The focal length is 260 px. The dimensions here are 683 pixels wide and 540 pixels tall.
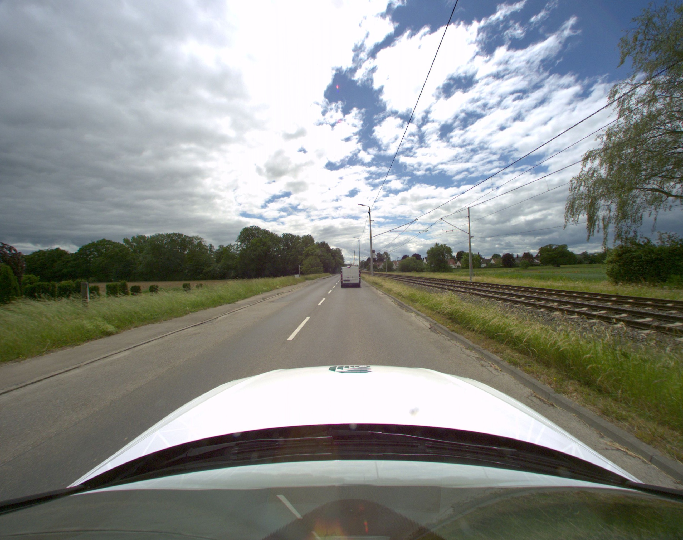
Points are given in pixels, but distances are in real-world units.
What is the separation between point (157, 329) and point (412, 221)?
26415 millimetres

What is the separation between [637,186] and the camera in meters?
17.6

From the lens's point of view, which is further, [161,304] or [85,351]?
[161,304]

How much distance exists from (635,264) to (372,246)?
20950 mm

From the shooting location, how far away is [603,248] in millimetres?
18903

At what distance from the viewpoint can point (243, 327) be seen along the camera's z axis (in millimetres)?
7519

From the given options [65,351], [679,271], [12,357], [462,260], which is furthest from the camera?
[462,260]

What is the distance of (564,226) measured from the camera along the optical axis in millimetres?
19647

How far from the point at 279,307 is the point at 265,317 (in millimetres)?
2665

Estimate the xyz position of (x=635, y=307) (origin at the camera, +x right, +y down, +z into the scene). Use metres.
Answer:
(10.12, 1.35, 8.95)

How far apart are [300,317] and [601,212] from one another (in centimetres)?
2441

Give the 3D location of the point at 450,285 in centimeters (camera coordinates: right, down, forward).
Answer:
(903, 145, 2209)

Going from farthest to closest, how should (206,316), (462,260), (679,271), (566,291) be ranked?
(462,260)
(679,271)
(566,291)
(206,316)

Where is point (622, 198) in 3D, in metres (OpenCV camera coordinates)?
(15.85, -3.98, 14.67)

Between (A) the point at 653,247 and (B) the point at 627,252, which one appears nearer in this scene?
(A) the point at 653,247

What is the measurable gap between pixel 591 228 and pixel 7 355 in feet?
92.8

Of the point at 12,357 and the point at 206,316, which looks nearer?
the point at 12,357

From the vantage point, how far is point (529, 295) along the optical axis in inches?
485

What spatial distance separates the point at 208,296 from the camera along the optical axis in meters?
13.4

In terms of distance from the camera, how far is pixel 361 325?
23.5 feet

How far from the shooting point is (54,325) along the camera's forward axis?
6558 millimetres

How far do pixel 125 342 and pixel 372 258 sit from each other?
81.9 ft

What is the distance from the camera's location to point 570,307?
989 centimetres
